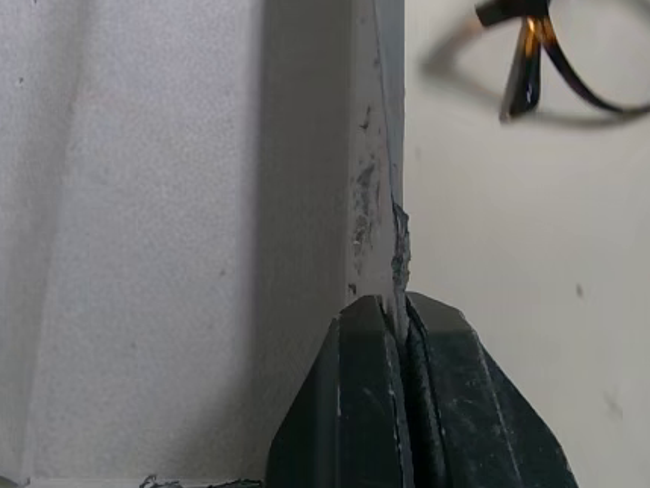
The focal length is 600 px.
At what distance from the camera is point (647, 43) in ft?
0.471

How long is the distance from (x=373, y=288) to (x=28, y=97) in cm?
9.1

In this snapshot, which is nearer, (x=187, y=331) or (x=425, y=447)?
(x=425, y=447)

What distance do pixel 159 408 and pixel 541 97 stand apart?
0.105 meters

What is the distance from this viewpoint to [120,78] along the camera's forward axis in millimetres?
129

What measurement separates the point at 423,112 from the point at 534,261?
1.57 inches

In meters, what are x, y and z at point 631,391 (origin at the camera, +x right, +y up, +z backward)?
(0.061, -0.030, -0.118)

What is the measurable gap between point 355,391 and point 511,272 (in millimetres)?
64

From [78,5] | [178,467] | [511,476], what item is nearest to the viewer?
[511,476]

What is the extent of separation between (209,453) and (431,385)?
0.053 metres

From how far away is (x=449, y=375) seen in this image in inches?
2.81

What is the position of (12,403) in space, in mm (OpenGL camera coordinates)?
(-61, -31, -115)

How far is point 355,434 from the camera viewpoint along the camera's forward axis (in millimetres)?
64

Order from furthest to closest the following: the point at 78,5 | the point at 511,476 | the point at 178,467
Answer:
the point at 78,5 > the point at 178,467 > the point at 511,476

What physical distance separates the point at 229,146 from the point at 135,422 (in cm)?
5.7

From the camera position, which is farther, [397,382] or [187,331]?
[187,331]

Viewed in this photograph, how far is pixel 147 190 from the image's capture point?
12.2cm

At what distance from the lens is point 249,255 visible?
11.7 cm

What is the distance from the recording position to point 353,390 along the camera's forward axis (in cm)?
7.0

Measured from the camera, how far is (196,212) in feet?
0.390

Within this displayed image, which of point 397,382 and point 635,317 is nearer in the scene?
point 397,382

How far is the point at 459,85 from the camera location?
135 millimetres

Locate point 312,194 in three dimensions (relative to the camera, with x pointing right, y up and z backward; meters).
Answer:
(-0.002, 0.010, -0.122)
